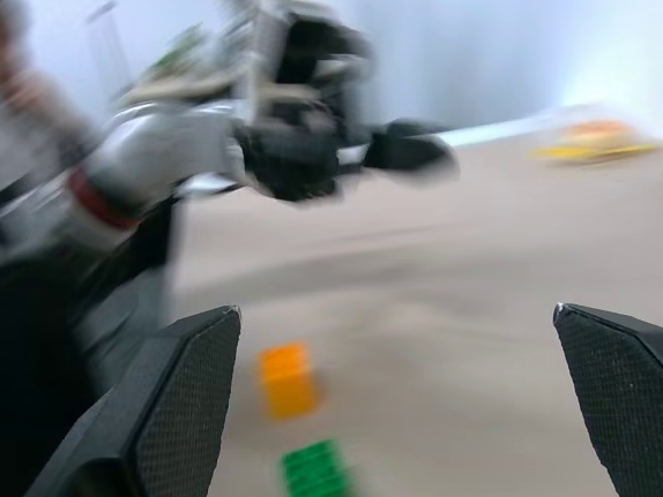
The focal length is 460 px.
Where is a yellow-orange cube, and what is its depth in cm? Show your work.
Position in the image: (289, 381)
Opposite edges: (279, 346), (296, 415)
Apparent size = sqrt((296 - 279)^2 + (415 - 346)^2) = 71 px
Physical size ≈ 4.6 cm
Distance = focal length * physical size / apparent size = 460 * 4.6 / 71 = 29.8 cm
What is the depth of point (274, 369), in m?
0.289
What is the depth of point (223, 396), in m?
0.089
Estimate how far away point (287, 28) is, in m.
0.280
